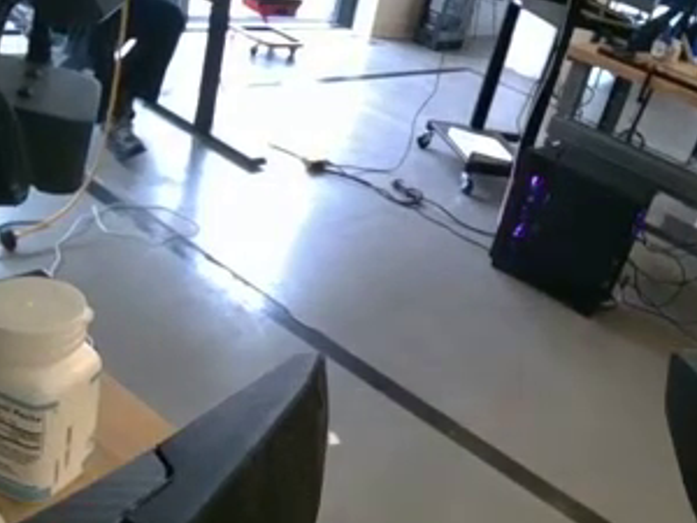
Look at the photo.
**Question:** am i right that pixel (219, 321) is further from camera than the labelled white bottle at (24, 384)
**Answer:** yes

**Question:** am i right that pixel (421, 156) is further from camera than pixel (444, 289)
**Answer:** yes

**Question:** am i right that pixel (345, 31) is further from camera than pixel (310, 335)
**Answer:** yes

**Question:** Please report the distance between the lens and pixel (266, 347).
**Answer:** around 2.12 meters

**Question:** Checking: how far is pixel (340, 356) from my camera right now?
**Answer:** around 2.15 meters

